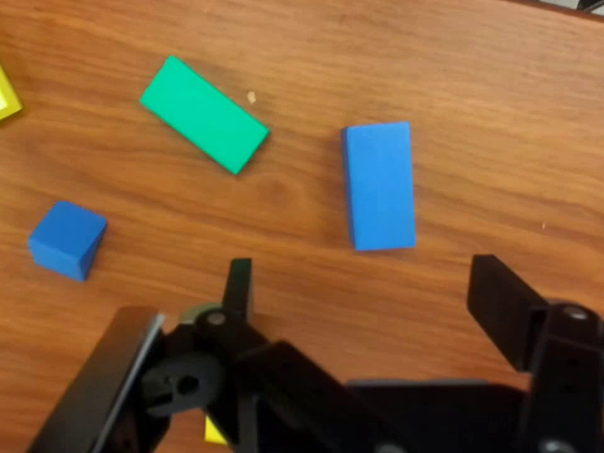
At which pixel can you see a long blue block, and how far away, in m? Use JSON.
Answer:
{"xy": [380, 187], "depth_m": 0.220}

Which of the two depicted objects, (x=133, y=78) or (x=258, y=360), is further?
(x=133, y=78)

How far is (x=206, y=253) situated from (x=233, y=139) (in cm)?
6.4

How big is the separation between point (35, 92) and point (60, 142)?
0.028 m

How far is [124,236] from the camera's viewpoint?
0.807 ft

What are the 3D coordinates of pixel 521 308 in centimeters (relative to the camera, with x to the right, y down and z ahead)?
(6.2, 2.3, 13.2)

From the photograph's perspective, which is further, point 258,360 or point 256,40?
point 256,40

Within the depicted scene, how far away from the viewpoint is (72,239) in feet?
0.763

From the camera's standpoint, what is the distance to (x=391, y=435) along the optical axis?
72 millimetres

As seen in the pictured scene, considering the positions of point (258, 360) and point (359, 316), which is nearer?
point (258, 360)

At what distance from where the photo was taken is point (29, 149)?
9.35 inches

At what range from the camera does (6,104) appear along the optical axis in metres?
0.224

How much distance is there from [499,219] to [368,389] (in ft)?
0.581

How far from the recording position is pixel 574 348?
0.100m

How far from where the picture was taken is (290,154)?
23.8 cm

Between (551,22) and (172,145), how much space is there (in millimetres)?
195

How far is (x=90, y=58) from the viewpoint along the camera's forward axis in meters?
0.230

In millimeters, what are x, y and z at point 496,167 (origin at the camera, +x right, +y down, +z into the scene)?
(98, -30, 238)
